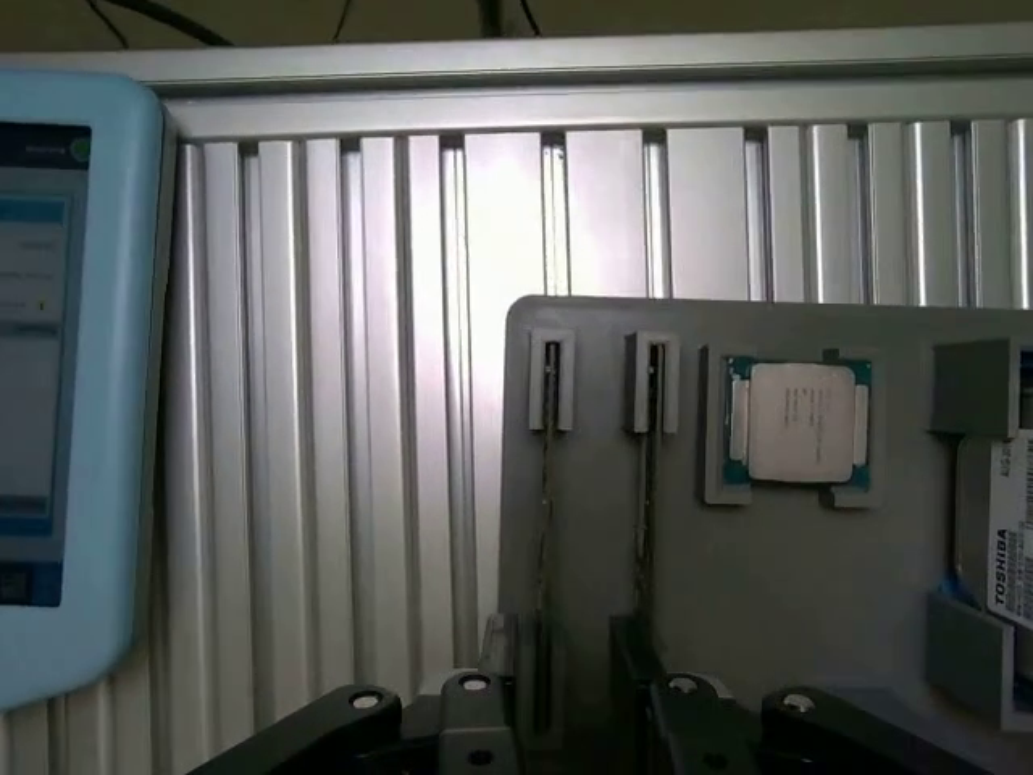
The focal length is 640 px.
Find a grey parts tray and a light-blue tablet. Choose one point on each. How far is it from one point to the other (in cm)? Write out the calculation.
Grey parts tray: at (786, 585), depth ~ 23.8 cm
Light-blue tablet: at (87, 149), depth ~ 21.8 cm
Offset in the image plane ~ 29.6 cm
Depth offset = 23.8 - 21.8 = 2.0 cm
Distance = sqrt(offset in the image plane**2 + depth offset**2) = sqrt(29.6**2 + 2.0**2) = 29.7 cm
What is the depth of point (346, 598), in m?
0.25
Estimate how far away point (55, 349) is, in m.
0.22
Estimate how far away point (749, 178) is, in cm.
25.1
